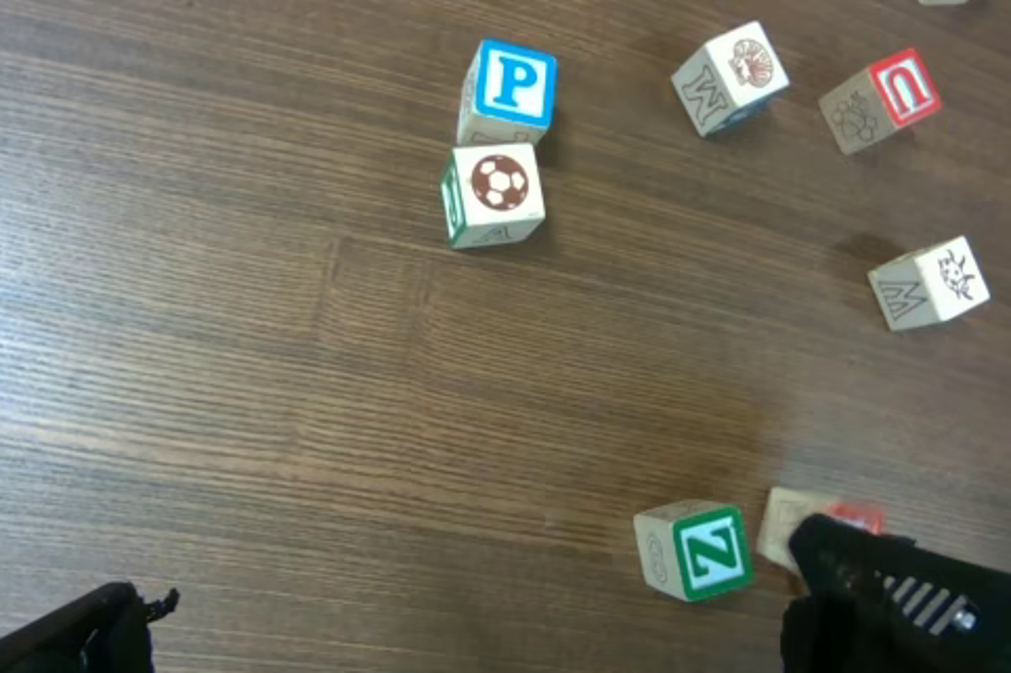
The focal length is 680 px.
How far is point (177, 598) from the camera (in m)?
0.233
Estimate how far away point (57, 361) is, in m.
0.234
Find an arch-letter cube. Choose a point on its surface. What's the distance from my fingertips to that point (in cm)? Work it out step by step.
Where the fingertips would meet: pixel (471, 620), depth ≈ 9.5 cm
Arch-letter cube: pixel (508, 95), depth ≈ 25.1 cm
Forward = object depth - fingertip depth = 25.1 - 9.5 = 15.6 cm
Right of the fingertips ≈ 1.2 cm
Down from the fingertips ≈ -13.9 cm
Distance = √(forward² + right² + down²) = √(15.6² + 1.2² + (-13.9)²) = 20.9 cm
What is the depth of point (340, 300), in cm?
25.9
